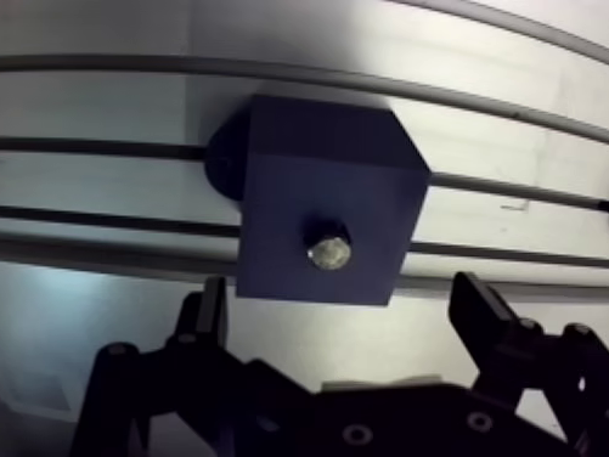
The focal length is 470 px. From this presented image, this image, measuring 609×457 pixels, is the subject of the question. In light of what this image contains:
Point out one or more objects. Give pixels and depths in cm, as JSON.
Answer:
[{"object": "blue block", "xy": [327, 201], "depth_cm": 18.8}]

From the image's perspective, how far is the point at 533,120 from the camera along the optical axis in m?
0.252

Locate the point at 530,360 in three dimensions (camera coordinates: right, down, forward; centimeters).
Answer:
(5.9, 3.4, 10.7)

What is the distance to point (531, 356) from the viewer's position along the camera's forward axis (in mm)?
110

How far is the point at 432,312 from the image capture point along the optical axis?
1.040 feet

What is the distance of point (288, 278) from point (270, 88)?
0.315ft

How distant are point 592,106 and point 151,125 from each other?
26.1 centimetres

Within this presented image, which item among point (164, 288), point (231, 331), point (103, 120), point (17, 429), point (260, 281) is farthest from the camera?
point (17, 429)

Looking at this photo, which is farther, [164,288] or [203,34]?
[164,288]

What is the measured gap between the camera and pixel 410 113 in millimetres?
242

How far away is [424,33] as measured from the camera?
8.50 inches

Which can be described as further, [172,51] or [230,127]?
[230,127]

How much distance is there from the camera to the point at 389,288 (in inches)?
8.53

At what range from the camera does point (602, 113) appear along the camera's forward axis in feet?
0.801

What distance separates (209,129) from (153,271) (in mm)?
101

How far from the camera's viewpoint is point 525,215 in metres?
0.286

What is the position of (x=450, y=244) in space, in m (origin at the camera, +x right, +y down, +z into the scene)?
(0.098, 0.011, 0.303)

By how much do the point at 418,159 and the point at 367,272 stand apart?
56 mm
